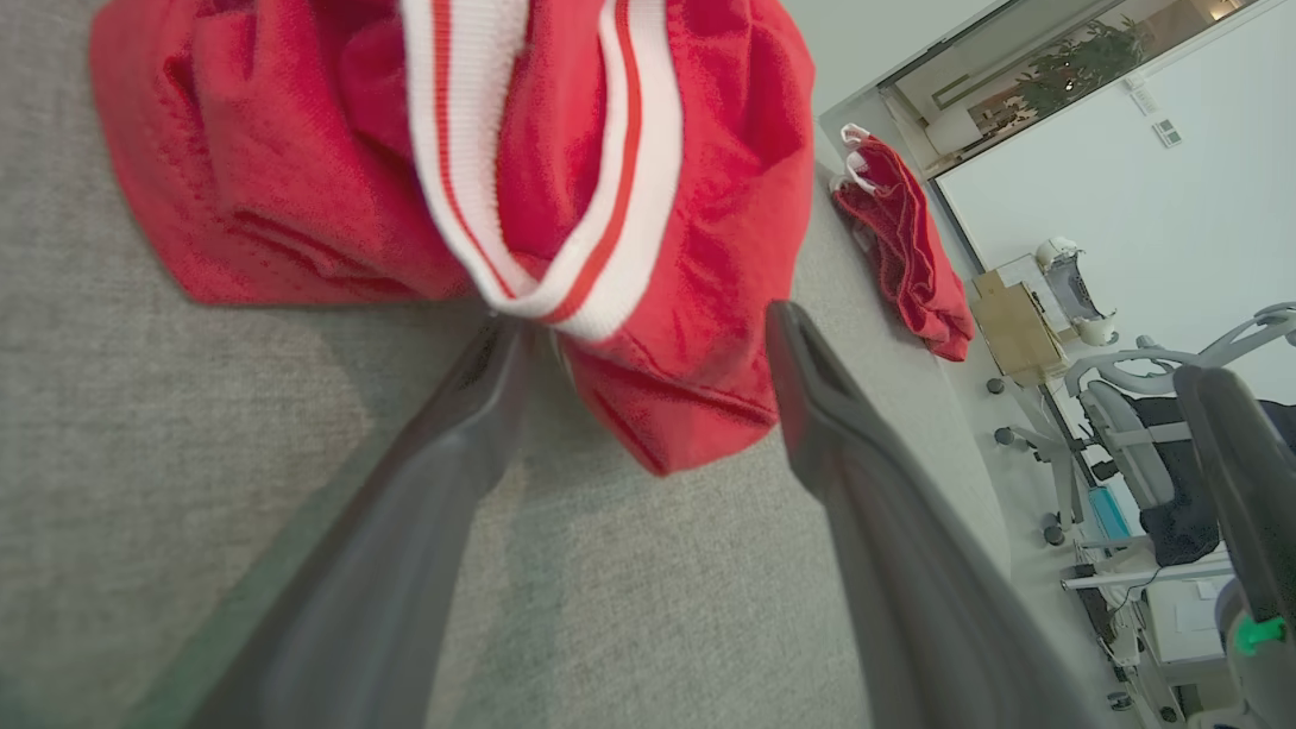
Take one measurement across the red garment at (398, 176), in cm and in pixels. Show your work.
Actual size ≈ 12.4 cm
Opposite edges: (118, 176), (809, 176)
Size in pixels = 809 - 118 = 691 px
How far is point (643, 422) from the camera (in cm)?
11.2
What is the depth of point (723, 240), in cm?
11.3
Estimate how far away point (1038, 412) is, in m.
2.512
